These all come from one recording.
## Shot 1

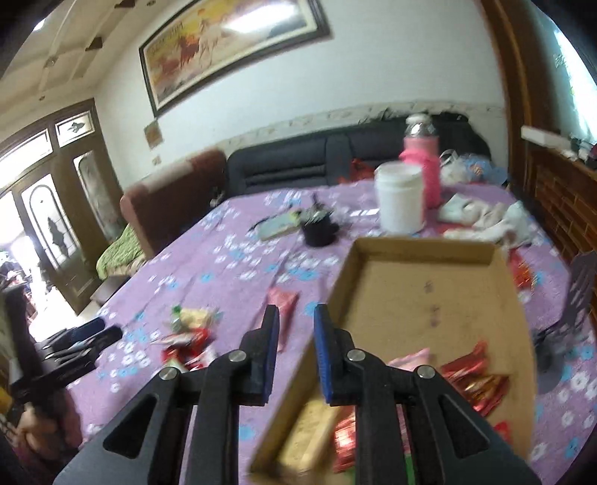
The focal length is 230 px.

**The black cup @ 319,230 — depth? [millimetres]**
Maybe 379 mm.

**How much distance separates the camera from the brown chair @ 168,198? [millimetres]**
Somewhere near 1352 mm.

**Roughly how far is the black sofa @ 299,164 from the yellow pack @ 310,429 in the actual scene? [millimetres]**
Somewhere around 1483 mm.

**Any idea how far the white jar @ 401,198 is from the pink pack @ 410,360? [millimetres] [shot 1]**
I get 246 mm.

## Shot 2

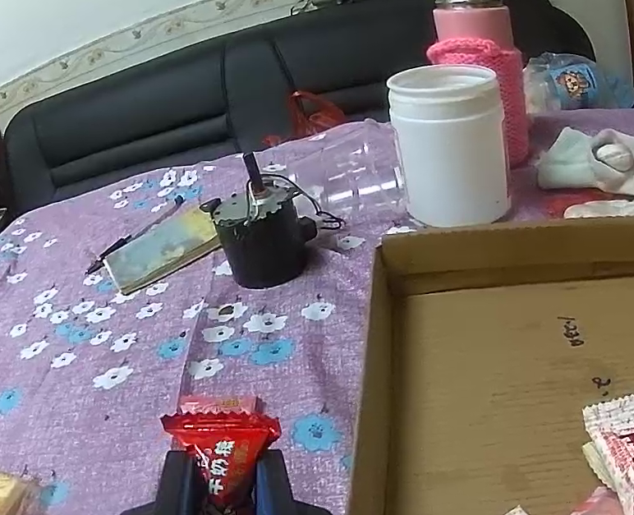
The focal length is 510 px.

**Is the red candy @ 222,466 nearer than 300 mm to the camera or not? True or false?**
True.

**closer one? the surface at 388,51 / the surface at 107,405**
That would be the surface at 107,405.

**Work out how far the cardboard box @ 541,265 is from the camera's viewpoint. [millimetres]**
It's 273 mm away.

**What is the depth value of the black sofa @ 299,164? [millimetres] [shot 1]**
Its depth is about 1444 mm.

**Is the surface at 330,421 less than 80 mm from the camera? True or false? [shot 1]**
False.

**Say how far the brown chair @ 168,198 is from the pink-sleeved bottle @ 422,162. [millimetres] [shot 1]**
Looks like 1498 mm.

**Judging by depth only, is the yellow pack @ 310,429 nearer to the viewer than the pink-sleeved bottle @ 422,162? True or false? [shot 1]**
True.

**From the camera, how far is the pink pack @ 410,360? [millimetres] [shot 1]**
Maybe 167 mm.

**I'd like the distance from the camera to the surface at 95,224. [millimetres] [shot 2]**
The camera is 536 mm from the surface at 95,224.

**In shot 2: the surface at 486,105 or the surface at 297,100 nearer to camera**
The surface at 486,105.

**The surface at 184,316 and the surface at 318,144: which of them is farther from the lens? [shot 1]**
The surface at 318,144, I'd say.

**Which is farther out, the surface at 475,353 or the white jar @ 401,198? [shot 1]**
It's the white jar @ 401,198.

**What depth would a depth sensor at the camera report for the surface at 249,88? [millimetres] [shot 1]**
That's 1447 mm.

